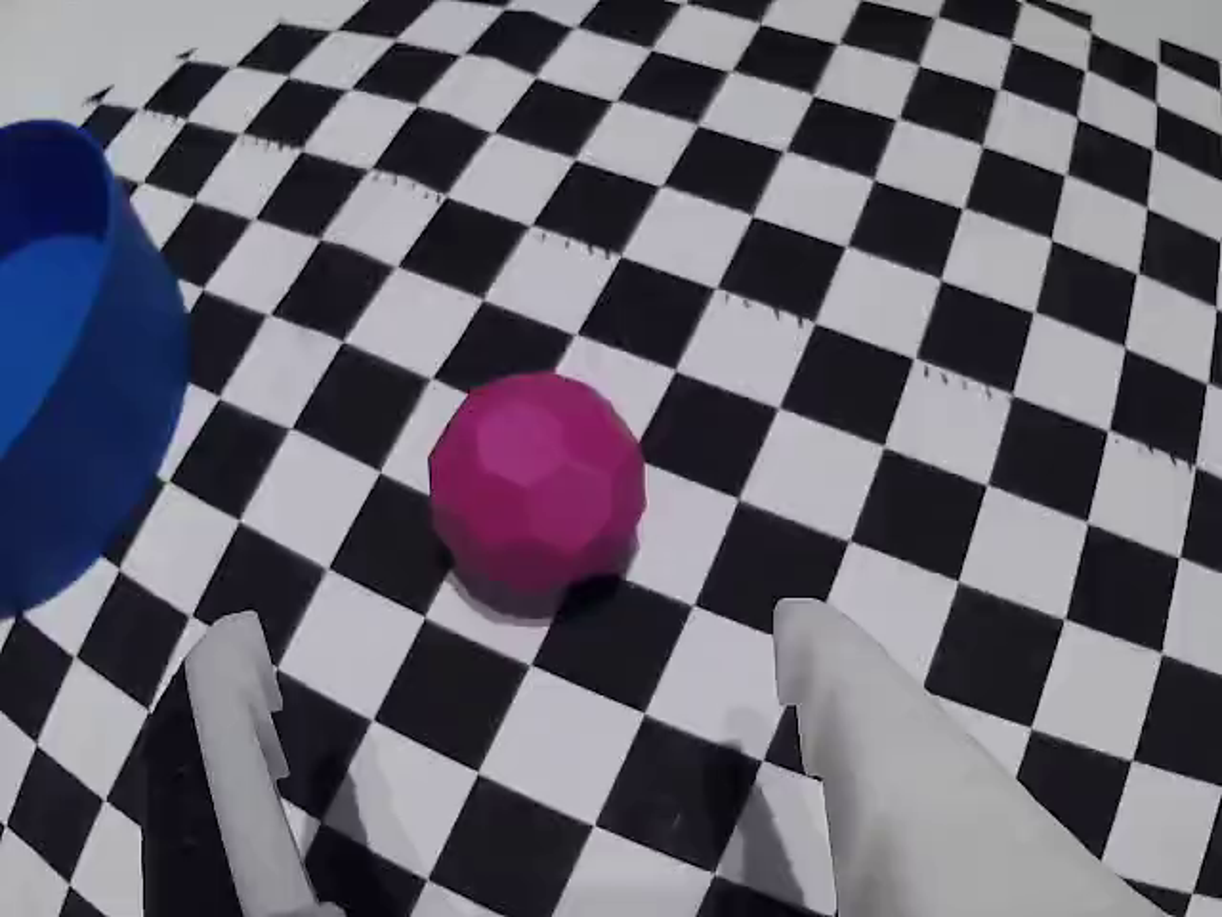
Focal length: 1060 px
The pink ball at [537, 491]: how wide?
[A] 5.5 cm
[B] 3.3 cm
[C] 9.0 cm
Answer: B
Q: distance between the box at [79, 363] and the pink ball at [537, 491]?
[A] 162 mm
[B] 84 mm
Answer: B
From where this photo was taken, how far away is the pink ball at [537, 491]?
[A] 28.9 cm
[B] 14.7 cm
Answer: B
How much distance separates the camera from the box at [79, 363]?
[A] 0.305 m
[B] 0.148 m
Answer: B
